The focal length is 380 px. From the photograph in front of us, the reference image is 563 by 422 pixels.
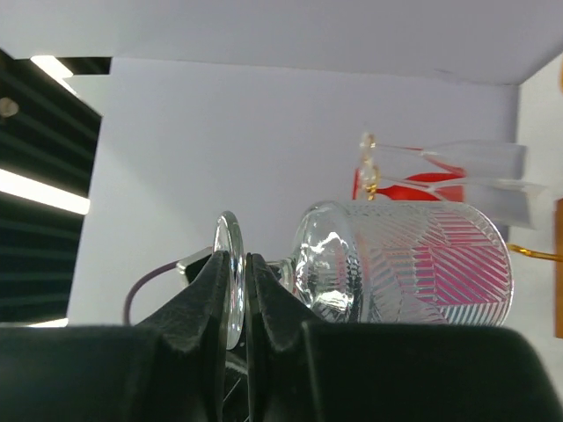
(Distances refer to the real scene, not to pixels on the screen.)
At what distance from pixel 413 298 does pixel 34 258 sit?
2.784 m

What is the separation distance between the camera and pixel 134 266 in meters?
0.838

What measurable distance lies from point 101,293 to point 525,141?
3.126 feet

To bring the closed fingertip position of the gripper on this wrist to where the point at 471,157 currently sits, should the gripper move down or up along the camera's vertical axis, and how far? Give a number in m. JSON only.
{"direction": "up", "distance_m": 0.092}

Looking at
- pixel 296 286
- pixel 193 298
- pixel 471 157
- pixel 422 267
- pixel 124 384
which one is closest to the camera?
pixel 124 384

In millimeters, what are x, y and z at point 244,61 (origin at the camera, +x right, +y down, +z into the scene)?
(-84, -342, 865)

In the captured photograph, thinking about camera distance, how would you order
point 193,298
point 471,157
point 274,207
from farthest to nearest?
point 274,207 > point 471,157 > point 193,298

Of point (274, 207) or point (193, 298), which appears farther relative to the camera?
point (274, 207)

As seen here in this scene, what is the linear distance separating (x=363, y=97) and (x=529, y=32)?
0.305m

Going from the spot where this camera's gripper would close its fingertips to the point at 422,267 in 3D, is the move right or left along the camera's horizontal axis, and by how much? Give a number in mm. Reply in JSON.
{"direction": "right", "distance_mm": 73}

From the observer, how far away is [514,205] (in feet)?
1.629

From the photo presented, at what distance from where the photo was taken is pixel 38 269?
2408mm

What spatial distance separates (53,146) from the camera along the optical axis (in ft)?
7.849

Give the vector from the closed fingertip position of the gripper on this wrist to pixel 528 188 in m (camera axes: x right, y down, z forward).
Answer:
(0.316, -0.045, 0.343)

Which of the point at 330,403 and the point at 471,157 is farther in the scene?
the point at 471,157

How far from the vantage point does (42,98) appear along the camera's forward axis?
7.352ft

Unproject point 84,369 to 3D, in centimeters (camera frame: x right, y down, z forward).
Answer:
(-1.6, 1.3, 3.0)

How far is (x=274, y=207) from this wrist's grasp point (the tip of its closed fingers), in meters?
0.697

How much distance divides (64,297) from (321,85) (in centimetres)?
268.7

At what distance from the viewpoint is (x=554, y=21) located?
26.18 inches

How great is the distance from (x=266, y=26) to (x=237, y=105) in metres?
0.194

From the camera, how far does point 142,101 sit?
88.7 cm

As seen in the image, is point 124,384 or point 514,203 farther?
point 514,203

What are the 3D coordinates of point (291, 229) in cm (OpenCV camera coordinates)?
(2.0, 4.1, 83.7)

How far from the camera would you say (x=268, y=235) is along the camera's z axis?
0.837m

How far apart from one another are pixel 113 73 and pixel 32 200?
6.001ft

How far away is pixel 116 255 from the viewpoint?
0.843 metres
